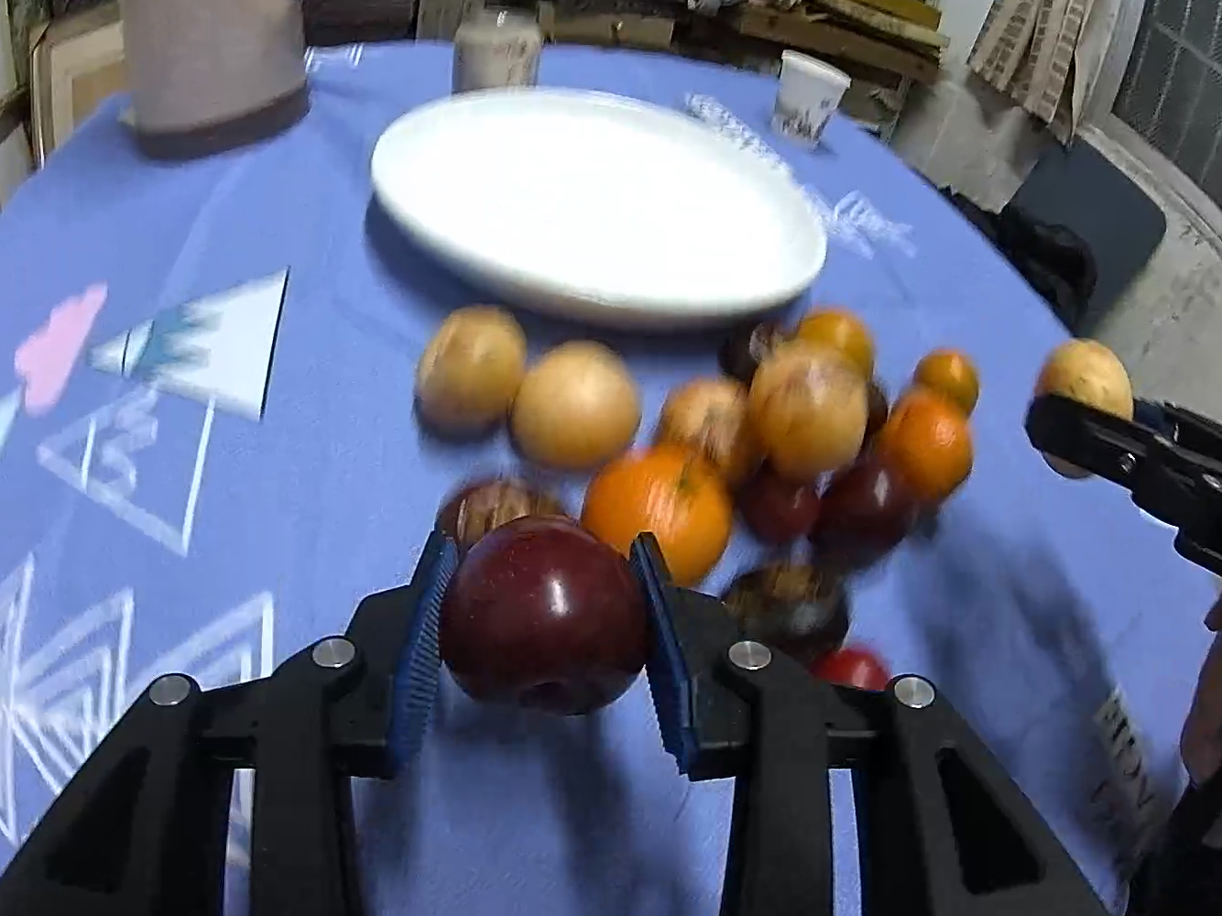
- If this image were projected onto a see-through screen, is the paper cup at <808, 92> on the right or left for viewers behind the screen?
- left
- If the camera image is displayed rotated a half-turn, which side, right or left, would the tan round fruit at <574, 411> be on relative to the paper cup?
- right
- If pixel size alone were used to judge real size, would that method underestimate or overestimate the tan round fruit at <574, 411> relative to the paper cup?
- overestimate
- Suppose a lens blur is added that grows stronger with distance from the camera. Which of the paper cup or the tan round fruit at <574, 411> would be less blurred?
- the tan round fruit
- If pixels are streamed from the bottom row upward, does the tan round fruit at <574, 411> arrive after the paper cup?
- no
